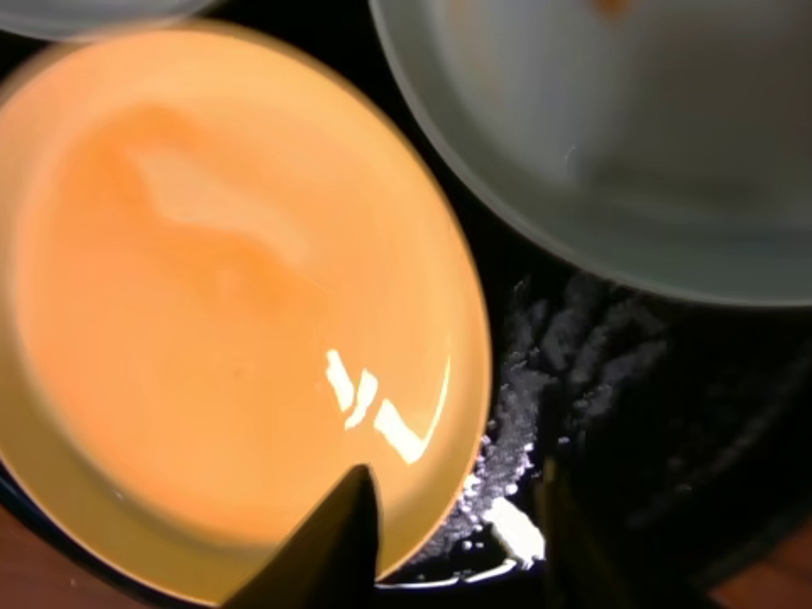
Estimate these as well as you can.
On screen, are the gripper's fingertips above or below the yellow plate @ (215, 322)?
below
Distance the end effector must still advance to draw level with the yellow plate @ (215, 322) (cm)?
9.1 centimeters
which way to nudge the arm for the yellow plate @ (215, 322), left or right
left
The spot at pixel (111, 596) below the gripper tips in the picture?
yes
